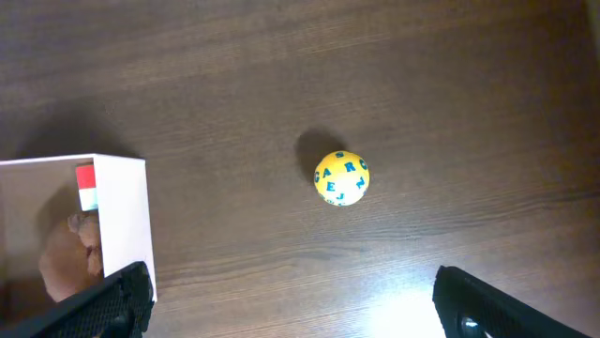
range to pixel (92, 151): 397 millimeters.
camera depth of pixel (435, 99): 416 millimeters.
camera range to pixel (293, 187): 405 millimeters.
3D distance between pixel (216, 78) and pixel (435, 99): 300 millimeters.
